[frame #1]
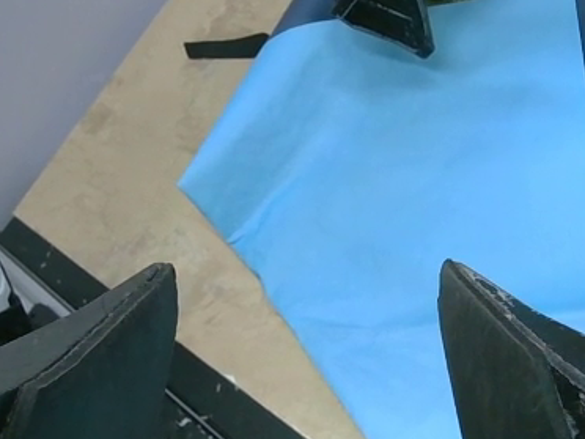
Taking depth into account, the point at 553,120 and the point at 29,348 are 44.9 centimeters apart.
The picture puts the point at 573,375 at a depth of 7.9 centimeters.
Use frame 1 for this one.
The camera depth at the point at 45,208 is 72.9 centimeters.
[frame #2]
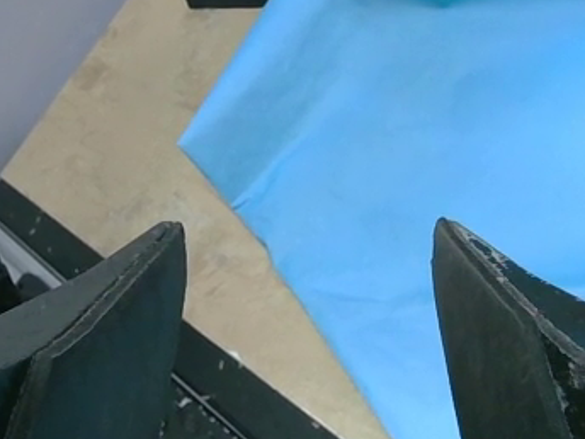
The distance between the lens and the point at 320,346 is 47.8 centimeters.
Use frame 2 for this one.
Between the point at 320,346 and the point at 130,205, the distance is 25.1 centimeters.
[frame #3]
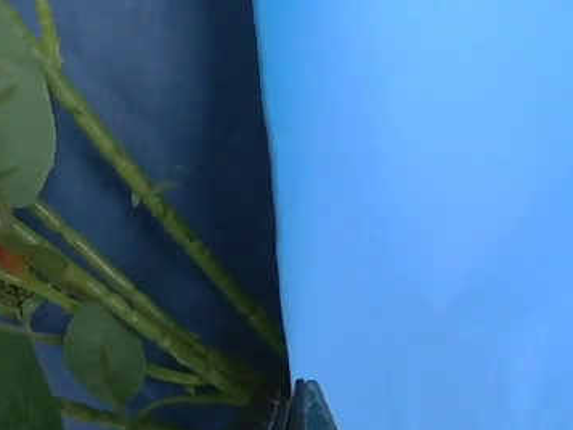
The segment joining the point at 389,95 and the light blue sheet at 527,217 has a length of 6.4 centimeters.
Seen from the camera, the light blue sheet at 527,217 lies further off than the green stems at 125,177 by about 3.7 centimeters.
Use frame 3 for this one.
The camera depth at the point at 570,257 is 20.9 centimeters.
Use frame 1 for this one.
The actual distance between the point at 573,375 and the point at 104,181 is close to 66.7 centimeters.
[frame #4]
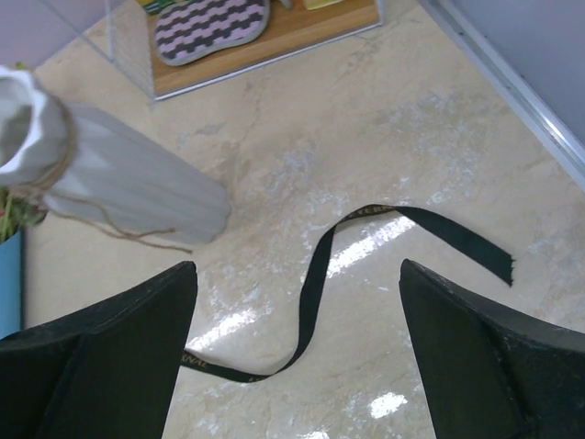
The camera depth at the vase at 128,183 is 25.9 centimeters.
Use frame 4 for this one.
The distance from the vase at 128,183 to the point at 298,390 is 25.8 centimeters.
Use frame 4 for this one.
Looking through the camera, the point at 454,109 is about 38.2 centimeters away.
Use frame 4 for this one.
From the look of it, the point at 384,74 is 41.0 centimeters from the camera.
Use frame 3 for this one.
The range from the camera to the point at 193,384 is 16.7 centimeters.
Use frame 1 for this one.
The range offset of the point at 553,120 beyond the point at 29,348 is 36.9 centimeters.
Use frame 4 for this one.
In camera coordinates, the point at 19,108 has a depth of 22.3 centimeters.
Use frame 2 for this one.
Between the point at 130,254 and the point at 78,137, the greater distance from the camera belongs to the point at 78,137.
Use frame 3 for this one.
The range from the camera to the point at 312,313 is 18.2 centimeters.
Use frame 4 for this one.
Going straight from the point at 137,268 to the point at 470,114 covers 41.6 centimeters.
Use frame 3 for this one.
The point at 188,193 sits 17.8 centimeters from the camera.
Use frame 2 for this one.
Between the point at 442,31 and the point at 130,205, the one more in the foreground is the point at 442,31.
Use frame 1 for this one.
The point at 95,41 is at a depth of 77.7 centimeters.
